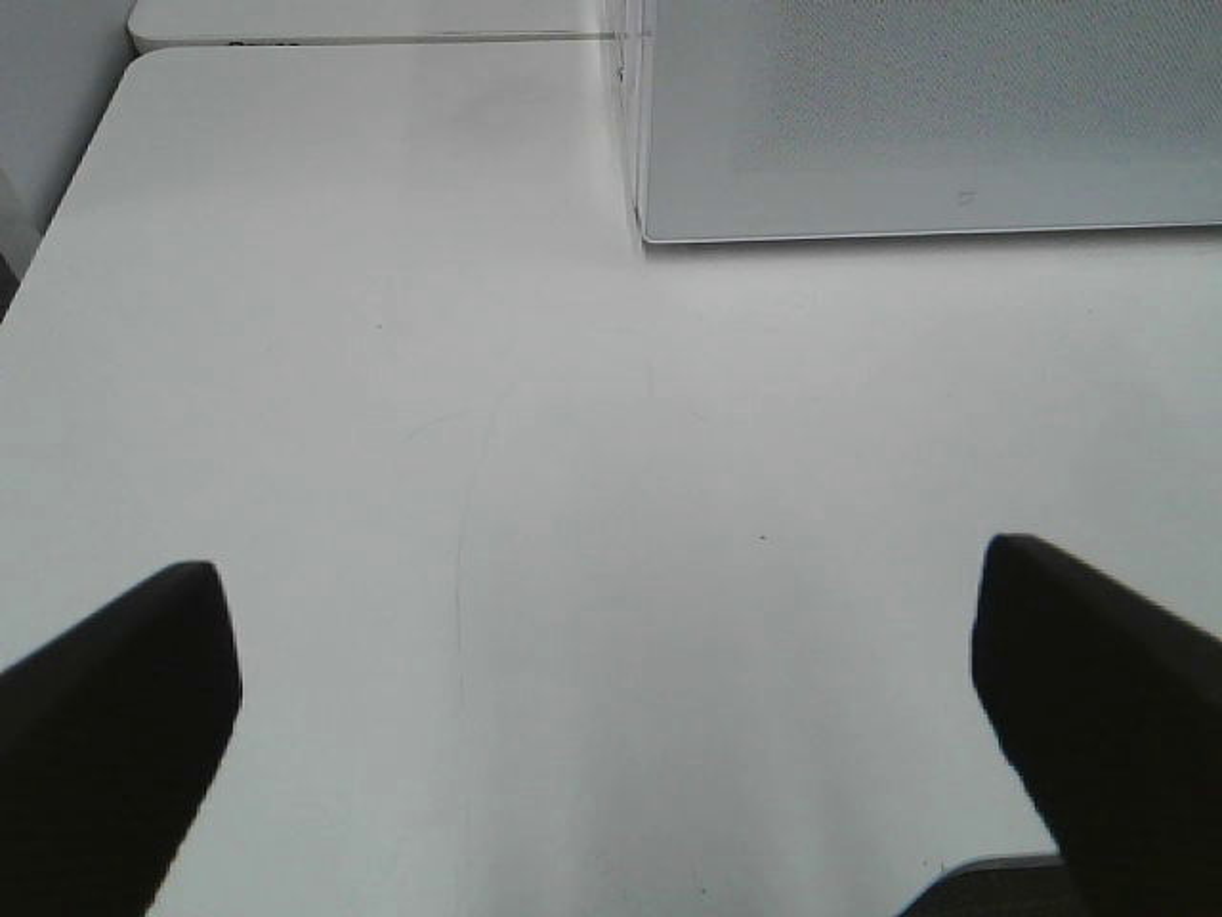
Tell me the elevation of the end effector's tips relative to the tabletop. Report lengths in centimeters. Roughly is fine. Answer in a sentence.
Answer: I'd estimate 24 cm.
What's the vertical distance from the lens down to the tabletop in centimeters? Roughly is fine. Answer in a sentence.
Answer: The camera is at 36 cm.
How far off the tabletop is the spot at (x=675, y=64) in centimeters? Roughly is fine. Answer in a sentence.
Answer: It's 12 cm up.
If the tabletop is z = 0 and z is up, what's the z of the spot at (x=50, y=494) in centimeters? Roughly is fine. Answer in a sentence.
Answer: It's 0 cm up.
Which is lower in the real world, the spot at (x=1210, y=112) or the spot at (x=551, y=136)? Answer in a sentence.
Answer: It's the spot at (x=551, y=136).
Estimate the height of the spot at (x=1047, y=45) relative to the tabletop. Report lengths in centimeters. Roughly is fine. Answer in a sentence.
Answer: It's 12 cm up.
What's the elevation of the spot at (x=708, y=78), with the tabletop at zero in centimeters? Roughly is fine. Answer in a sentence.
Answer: Its height is 11 cm.
